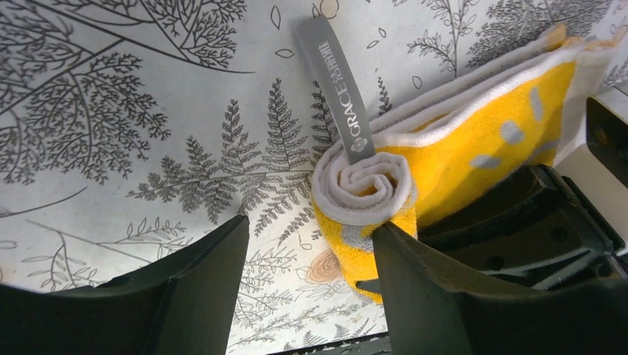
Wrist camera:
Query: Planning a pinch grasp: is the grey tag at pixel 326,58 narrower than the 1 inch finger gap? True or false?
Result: true
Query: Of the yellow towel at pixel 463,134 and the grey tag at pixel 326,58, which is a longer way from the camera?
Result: the yellow towel
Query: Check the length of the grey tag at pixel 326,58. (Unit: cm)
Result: Probably 5.6 centimetres.
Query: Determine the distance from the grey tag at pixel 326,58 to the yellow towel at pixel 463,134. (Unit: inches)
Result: It's about 3.2 inches.
